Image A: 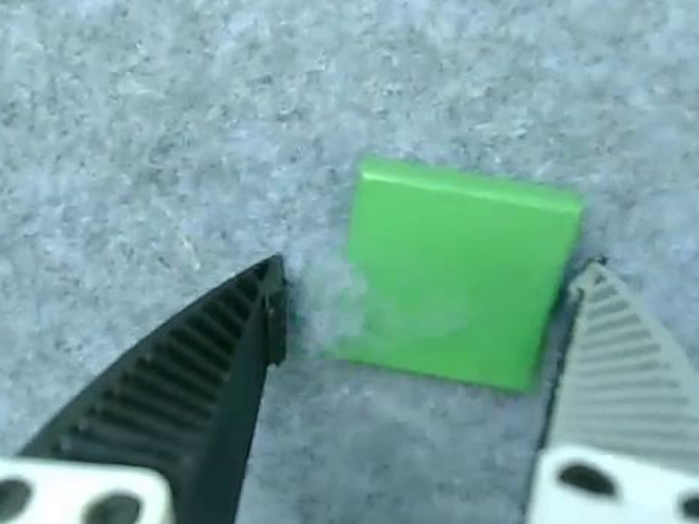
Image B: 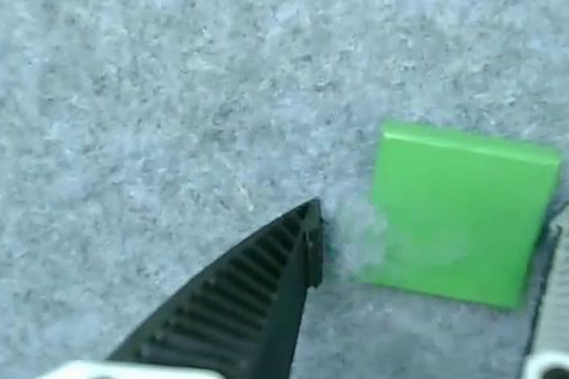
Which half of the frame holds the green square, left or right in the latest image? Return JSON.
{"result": "right"}
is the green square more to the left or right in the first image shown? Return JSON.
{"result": "right"}
